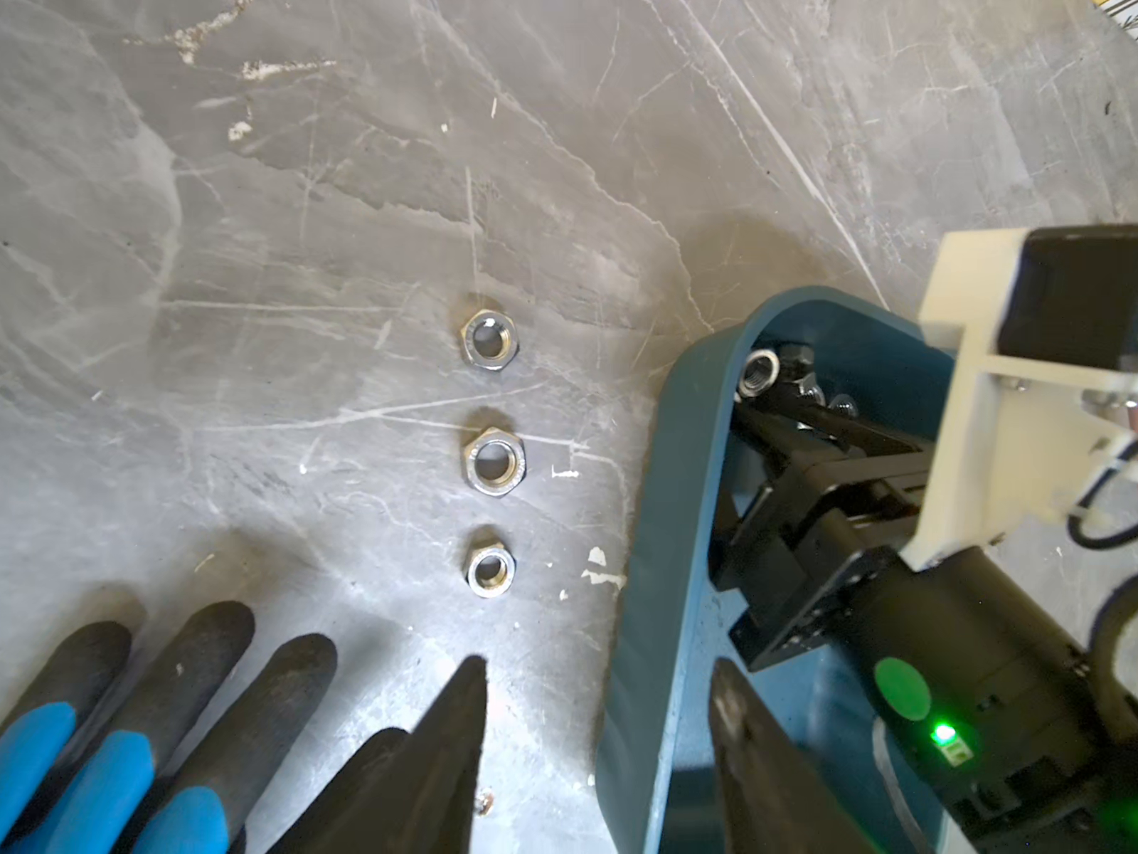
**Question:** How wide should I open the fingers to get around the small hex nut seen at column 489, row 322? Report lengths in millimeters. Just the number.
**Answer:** 22

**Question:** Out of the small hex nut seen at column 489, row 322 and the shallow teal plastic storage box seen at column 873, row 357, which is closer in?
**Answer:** small hex nut

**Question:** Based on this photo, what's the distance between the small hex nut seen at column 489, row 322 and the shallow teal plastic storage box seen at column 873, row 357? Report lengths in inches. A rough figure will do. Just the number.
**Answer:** 7

